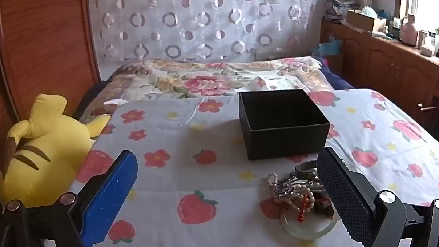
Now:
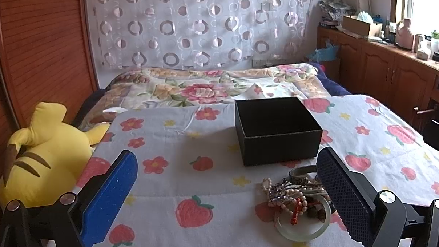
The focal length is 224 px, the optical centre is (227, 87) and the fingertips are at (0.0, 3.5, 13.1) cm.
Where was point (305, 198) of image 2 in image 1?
[312, 194]
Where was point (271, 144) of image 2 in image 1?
[277, 137]
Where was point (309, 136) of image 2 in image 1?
[315, 130]
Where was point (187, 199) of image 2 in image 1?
[190, 194]
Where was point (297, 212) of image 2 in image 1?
[304, 209]
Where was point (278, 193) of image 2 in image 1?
[285, 189]
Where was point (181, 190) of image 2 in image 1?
[184, 184]
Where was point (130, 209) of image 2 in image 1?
[131, 204]
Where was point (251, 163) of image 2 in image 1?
[256, 157]
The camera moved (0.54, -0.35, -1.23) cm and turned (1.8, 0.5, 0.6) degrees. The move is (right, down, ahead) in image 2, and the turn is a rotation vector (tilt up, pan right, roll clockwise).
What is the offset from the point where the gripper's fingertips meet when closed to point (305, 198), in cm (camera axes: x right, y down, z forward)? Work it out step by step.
Same point in image 1: (312, 194)
Lens distortion: too large to triangulate
Depth by eye: about 25.0 cm
Right of the camera: about 10.0 cm
Down from the camera: about 14.2 cm
Offset = (right, down, depth) - fingertips = (10.0, 14.2, 25.0) - (0.0, 3.5, 13.1) = (10.0, 10.7, 11.9) cm
Is that point where the fingertips would close? no
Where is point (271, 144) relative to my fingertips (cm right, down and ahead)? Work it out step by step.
Same point in image 1: (277, 137)
Lens distortion: small
Without the rotation = (277, 137) rotated by (-1.8, -0.5, -0.6) degrees = (276, 144)
Disparity in x = 276 - 271 = 5 px, too small to triangulate
Depth by eye: about 32.3 cm
Right of the camera: about 6.5 cm
Down from the camera: about 8.6 cm
Offset = (right, down, depth) - fingertips = (6.5, 8.6, 32.3) - (0.0, 3.5, 13.1) = (6.5, 5.1, 19.2) cm
Is that point where the fingertips would close? no
